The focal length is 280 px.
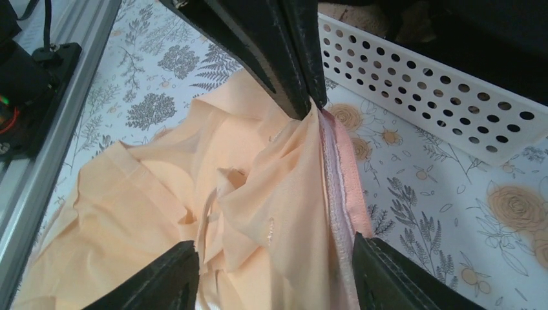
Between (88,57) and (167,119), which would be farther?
(88,57)

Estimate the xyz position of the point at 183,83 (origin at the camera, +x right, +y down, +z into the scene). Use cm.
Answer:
(-11.8, -9.6, 35.8)

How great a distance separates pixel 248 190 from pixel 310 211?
0.03 meters

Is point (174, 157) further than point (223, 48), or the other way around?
point (174, 157)

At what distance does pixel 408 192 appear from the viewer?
0.25 m

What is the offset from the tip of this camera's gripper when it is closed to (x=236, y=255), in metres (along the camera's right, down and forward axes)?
(-0.022, 0.017, 0.050)

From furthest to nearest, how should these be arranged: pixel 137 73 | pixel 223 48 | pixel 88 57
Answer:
pixel 88 57 > pixel 137 73 > pixel 223 48

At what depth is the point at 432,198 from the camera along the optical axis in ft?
0.80

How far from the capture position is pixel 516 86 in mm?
203

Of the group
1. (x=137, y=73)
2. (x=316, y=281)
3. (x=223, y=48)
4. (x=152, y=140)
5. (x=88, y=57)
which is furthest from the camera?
(x=88, y=57)

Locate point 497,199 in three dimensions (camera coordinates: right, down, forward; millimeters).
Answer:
(193, 36, 238)

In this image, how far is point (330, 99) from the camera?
1.040 feet

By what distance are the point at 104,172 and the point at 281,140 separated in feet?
0.75

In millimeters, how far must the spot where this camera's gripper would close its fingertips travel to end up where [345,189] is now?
33

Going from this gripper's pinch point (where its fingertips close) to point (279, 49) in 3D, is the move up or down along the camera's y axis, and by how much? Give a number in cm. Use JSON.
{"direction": "up", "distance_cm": 6.9}

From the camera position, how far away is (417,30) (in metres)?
0.26

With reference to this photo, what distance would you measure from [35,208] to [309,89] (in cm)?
32.9

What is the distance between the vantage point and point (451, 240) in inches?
8.87

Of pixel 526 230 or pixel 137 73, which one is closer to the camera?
pixel 526 230

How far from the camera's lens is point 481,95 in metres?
0.21

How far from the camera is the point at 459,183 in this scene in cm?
24.9

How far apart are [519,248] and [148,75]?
43.7 cm

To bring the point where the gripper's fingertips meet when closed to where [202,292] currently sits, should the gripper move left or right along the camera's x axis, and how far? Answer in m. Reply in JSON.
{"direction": "left", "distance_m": 0.053}

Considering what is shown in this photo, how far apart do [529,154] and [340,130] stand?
10.19 inches

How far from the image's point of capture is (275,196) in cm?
10.1

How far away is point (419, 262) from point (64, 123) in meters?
0.42

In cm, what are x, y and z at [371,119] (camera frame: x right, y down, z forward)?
(10.3, -4.0, 29.6)
